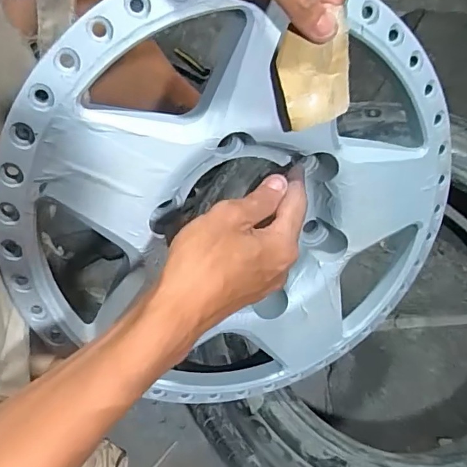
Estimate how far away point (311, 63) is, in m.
0.319
